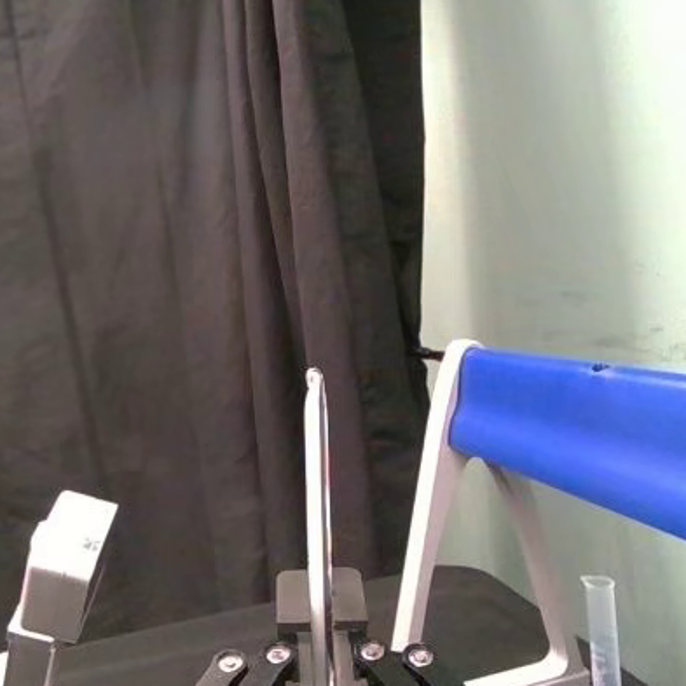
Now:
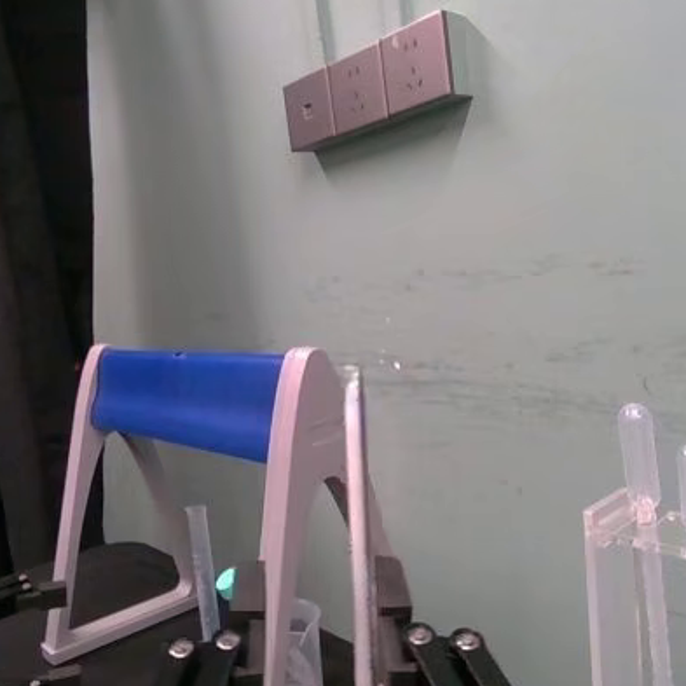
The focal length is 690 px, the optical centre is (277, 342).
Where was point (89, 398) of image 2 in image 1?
[448, 412]
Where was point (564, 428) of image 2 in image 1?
out of view
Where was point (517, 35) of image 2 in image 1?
out of view
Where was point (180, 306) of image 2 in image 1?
[525, 280]
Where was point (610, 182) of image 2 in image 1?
out of view
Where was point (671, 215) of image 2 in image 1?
out of view
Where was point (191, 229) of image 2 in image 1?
[544, 187]
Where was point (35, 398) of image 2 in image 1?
[363, 387]
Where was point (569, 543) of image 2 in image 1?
out of view
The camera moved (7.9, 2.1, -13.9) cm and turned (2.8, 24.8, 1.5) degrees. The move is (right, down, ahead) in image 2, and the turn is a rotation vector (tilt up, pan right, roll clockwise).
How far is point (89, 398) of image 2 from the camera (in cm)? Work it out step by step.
Same point in image 1: (448, 412)
Lens distortion: small
Without the rotation = (448, 412) rotated by (-2.8, -24.8, -1.5) degrees = (147, 445)
Shift in x = 147 - 89 = 58 px
Pixels from centre = 147 - 277 = -130 px
Depth = (focal length * move right - pixels from centre * move ahead) / shift = (690 * 7.9 - (-130) * (-13.9)) / 58 = (5451 - 1807) / 58 = 3644 / 58 = 62.8 cm
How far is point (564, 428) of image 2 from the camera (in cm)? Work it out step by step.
Same point in image 1: out of view, so can't triangulate
Depth by eye ~ 69.9 cm
